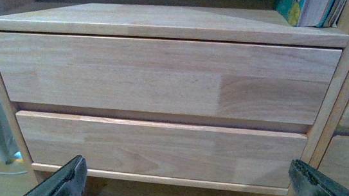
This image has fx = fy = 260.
Okay, and how long is the drawer fronts near (x=164, y=78) in centimeters? Number only.
54.9
